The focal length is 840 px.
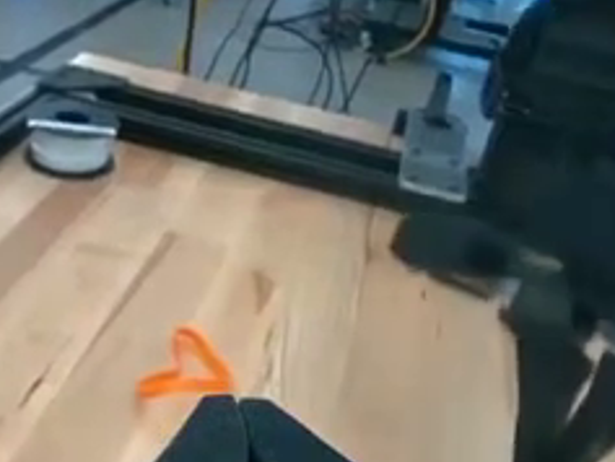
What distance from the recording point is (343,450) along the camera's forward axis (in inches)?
16.06

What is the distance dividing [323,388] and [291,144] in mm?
299

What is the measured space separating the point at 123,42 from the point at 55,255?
3036 mm

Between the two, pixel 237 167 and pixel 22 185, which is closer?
pixel 22 185

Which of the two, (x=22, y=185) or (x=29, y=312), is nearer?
(x=29, y=312)

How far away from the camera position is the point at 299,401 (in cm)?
43.3

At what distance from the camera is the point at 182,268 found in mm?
521

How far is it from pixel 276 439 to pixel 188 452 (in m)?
0.010

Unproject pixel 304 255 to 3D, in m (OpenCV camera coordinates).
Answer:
(-0.004, 0.017, 0.570)

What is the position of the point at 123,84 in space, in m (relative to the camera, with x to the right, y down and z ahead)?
(-0.160, -0.126, 0.718)

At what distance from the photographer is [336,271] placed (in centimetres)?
56.2

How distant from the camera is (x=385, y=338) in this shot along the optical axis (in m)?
0.505

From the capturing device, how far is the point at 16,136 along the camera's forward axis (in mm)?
615

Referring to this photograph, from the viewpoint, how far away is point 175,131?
0.671 metres

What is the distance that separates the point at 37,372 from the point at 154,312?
0.088 meters

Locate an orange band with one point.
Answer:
(182, 364)

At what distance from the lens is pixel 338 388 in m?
0.450

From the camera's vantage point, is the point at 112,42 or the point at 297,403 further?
the point at 112,42
